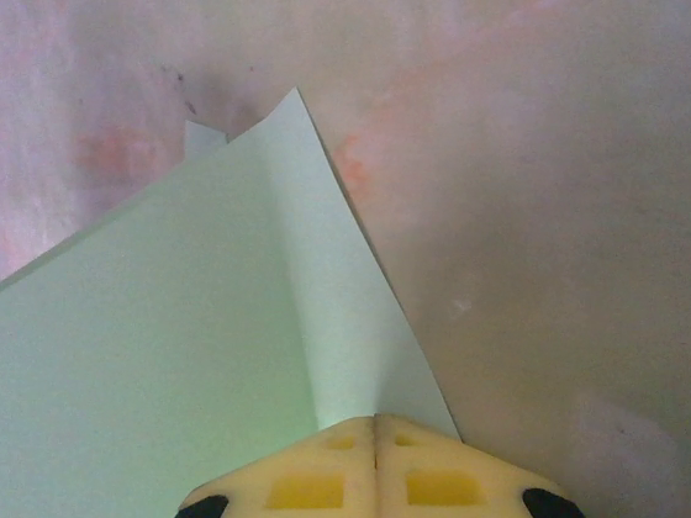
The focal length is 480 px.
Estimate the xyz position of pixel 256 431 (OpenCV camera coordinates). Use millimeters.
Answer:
(-20, 39, 109)

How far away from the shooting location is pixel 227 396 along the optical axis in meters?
0.11

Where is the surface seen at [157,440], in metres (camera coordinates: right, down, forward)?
(-0.042, 0.040, 0.108)

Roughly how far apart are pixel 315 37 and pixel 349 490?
7.0cm

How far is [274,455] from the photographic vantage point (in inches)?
2.98

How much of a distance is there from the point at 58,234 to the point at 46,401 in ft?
0.42

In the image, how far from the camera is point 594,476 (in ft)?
0.21

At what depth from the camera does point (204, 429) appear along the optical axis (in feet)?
0.36

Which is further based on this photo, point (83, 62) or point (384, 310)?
point (83, 62)

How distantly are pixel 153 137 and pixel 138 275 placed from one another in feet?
0.13

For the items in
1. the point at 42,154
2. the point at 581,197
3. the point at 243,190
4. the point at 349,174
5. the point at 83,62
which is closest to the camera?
the point at 581,197

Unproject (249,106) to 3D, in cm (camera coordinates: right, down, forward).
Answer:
(-1.9, -3.0, 9.6)

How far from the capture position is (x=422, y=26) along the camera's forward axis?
0.07m

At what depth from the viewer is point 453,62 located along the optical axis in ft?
0.21

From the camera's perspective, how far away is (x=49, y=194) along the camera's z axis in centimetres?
20.4

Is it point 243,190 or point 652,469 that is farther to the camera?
point 243,190

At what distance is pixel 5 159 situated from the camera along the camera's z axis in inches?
9.37

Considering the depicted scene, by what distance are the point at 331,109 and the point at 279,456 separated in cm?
5.7

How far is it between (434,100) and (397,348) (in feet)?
0.14

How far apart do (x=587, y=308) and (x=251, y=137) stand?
7.0 cm

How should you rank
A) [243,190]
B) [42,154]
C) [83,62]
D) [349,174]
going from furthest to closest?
[42,154]
[83,62]
[243,190]
[349,174]

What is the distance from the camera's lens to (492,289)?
6.9 cm

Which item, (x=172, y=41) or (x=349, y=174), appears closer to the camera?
(x=349, y=174)
